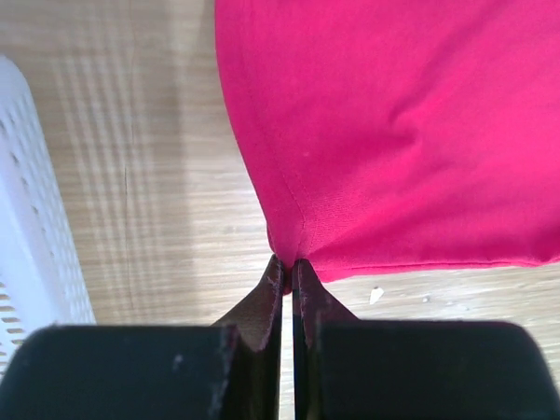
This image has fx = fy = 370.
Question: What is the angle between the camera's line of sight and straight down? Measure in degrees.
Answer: approx. 30 deg

